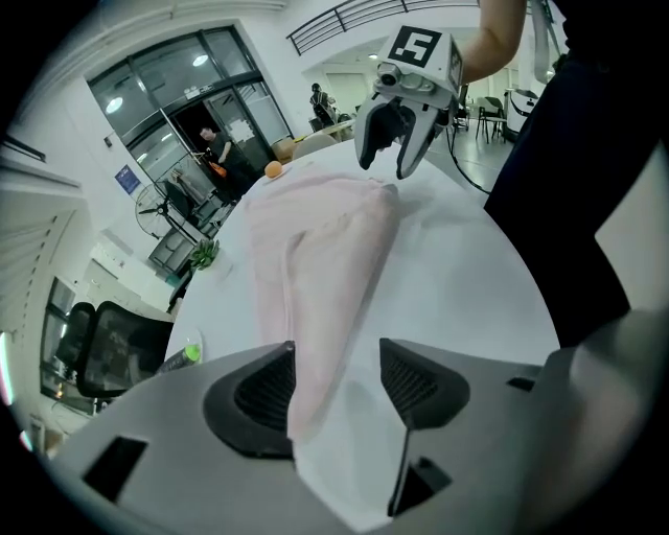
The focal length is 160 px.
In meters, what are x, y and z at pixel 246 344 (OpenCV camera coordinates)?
(-0.123, 0.108, 0.189)

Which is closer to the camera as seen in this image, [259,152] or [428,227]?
[428,227]

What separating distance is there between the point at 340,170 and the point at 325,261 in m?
0.33

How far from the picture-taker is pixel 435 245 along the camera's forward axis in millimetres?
182

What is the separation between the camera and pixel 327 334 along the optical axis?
0.16 meters

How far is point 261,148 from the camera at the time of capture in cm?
304.5

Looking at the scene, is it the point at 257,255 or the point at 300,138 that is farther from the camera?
the point at 300,138

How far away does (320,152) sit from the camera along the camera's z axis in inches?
24.71

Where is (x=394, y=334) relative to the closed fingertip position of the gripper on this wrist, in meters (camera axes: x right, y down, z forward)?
(0.050, 0.013, 0.032)

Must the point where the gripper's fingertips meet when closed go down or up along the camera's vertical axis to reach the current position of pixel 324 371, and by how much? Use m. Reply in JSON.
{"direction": "down", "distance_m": 0.053}

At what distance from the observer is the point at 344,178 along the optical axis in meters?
0.37

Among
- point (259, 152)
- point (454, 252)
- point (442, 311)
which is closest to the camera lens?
point (442, 311)

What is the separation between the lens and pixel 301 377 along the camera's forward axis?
0.475ft

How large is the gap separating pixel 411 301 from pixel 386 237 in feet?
0.33

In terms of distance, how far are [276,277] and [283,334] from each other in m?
0.10

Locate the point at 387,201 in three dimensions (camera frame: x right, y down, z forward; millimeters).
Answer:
(82, -103, 229)

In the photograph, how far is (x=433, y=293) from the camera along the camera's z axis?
0.496 ft

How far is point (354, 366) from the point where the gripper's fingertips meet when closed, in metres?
0.05

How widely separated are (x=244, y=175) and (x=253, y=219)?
12.026 ft

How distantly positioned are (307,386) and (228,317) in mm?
181

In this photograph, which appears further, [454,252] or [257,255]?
[257,255]

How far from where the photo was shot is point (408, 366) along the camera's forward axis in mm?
64

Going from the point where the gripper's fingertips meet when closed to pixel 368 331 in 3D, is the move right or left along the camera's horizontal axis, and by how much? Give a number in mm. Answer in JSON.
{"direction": "right", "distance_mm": 26}

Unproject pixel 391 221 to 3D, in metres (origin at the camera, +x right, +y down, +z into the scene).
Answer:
(0.087, -0.071, 0.230)

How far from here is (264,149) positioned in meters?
3.11

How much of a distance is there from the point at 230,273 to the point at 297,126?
488.0 centimetres

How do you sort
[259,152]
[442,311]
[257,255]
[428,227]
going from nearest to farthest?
[442,311] → [428,227] → [257,255] → [259,152]
